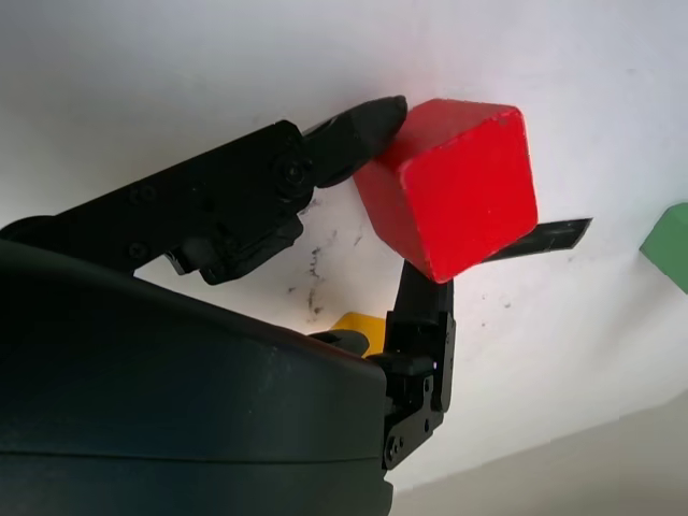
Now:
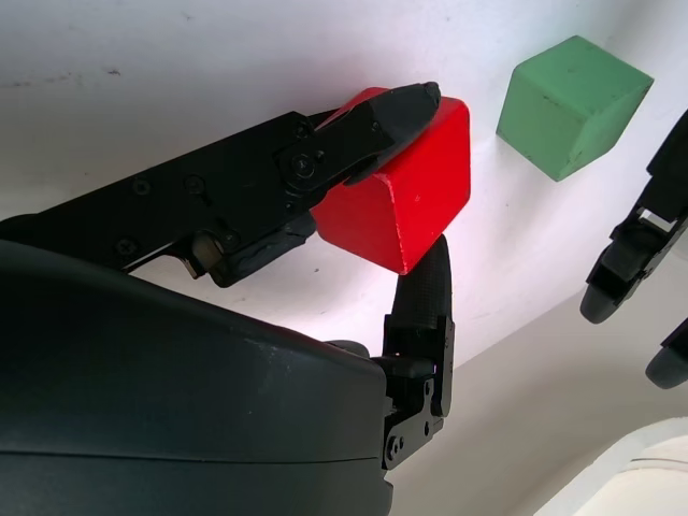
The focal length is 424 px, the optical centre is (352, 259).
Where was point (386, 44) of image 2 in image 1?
[595, 184]
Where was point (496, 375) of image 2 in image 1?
[562, 471]
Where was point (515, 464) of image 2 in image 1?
out of view
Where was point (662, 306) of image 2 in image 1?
out of view
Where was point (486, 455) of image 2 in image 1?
out of view
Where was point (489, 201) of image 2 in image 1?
[618, 297]
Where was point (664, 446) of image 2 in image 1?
out of view
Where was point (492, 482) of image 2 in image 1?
out of view
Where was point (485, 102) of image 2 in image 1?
[641, 225]
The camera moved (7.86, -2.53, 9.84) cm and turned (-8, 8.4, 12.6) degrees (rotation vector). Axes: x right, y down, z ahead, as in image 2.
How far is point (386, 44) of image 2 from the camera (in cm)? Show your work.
Match in image 1: (595, 184)
Lens distortion: small
With the camera's turn undone = (595, 184) rotated by (8, -8.4, -12.6) degrees = (499, 85)
Parallax in x = 499 - 386 = 113 px
Pixels from centre = 499 - 352 = 147 px
Depth = (focal length * move right - pixels from centre * move ahead) / parallax = (424 * 7.86 - 147 * 9.84) / 113 = (3332.64 - 1446.48) / 113 = 1886.16 / 113 = 16.7 cm
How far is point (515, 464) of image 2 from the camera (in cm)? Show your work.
Match in image 1: out of view, so can't triangulate
Depth: about 87.3 cm
